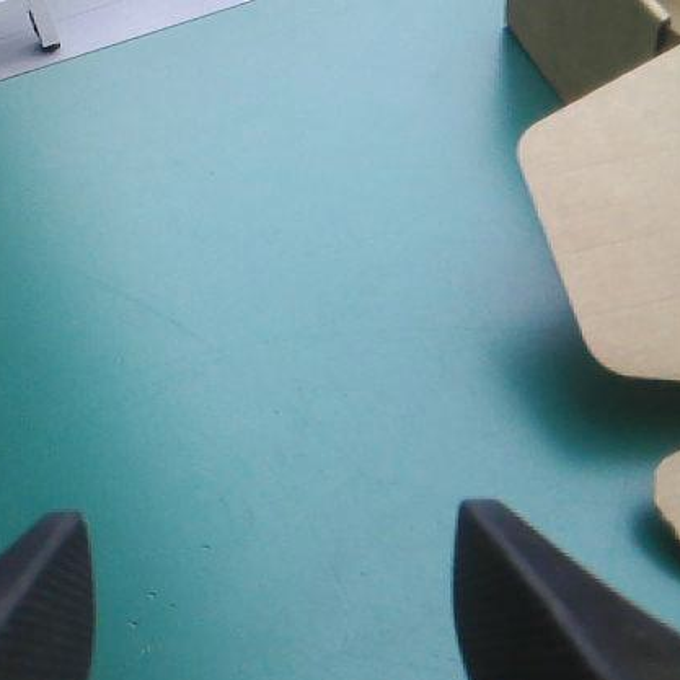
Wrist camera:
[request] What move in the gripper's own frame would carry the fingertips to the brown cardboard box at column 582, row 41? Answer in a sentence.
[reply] Move the gripper 18.3 centimeters right, 7.3 centimeters up and 39.0 centimeters forward.
